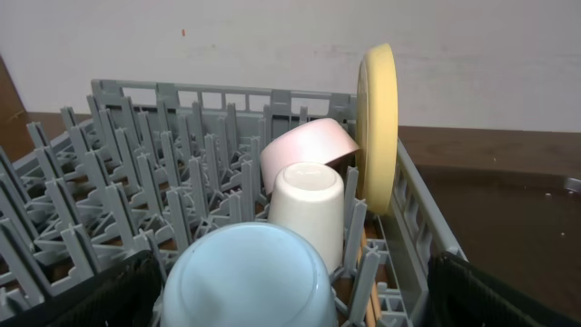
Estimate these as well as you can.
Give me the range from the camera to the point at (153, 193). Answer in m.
0.323 metres, roughly.

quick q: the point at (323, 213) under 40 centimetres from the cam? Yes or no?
yes

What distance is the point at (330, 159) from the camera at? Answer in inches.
Roughly 11.4 inches.

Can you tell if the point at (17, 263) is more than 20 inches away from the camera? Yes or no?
no

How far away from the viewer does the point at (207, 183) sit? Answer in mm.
Looks like 390 millimetres.

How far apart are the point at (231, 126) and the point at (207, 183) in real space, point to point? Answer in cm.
They're about 12.0 centimetres apart.

